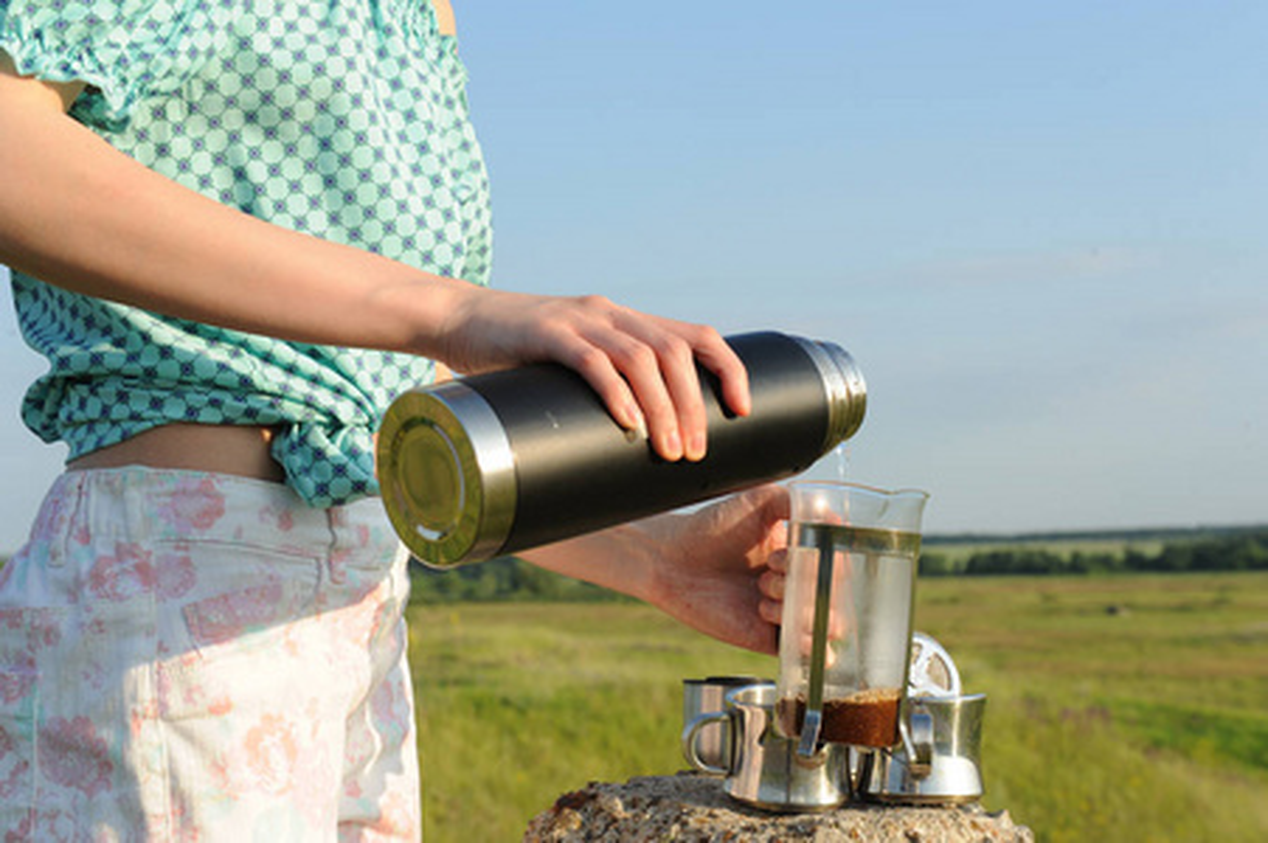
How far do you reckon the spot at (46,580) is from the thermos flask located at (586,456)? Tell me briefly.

Approximately 28.5 centimeters.

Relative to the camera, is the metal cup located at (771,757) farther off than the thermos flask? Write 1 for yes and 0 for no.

1

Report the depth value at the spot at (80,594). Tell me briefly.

Roughly 95.3 centimeters.

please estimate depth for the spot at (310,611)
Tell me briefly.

It's roughly 99.3 centimeters from the lens.

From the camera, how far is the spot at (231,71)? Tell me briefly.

Roughly 98.3 centimeters.

